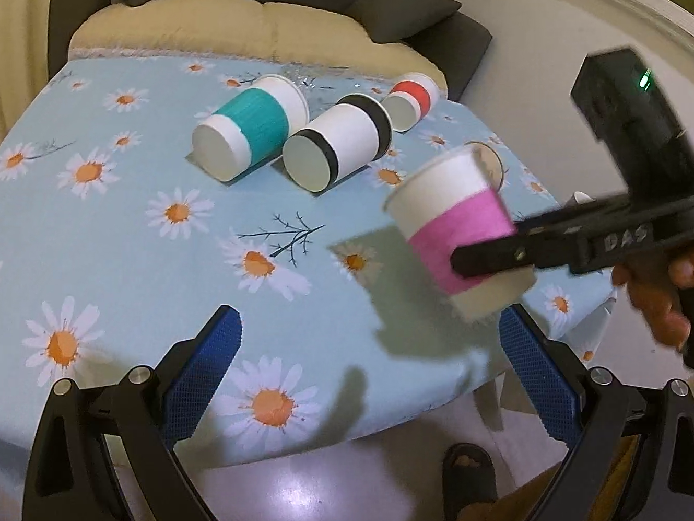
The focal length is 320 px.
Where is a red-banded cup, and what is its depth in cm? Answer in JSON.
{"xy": [413, 102], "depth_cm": 41.2}
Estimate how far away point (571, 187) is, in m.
0.748
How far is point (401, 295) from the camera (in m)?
0.241
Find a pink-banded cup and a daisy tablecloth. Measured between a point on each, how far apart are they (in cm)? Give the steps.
Pink-banded cup: at (455, 230), depth ≈ 17.4 cm
Daisy tablecloth: at (110, 193), depth ≈ 19.3 cm
Offset in the image plane ≈ 25.4 cm
Depth offset = 19.3 − 17.4 = 1.9 cm
Straight-line distance = √(offset in the image plane² + depth offset²) = √(25.4² + 1.9²) = 25.5 cm
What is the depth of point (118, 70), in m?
0.309
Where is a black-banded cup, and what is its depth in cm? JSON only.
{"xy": [340, 146], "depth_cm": 26.3}
